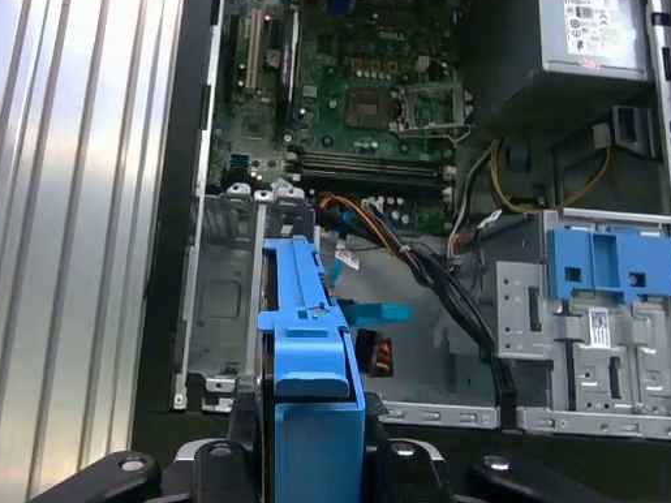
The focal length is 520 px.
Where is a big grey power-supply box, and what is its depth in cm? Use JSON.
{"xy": [585, 17], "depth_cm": 38.0}
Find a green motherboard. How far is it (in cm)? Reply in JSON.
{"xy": [365, 97], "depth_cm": 51.0}
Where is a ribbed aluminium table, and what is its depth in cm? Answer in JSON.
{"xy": [52, 226], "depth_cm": 48.3}
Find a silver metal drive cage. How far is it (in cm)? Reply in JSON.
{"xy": [226, 289], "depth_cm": 47.6}
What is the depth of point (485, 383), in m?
0.41
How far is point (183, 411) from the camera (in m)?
0.30
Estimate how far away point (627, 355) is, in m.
0.32
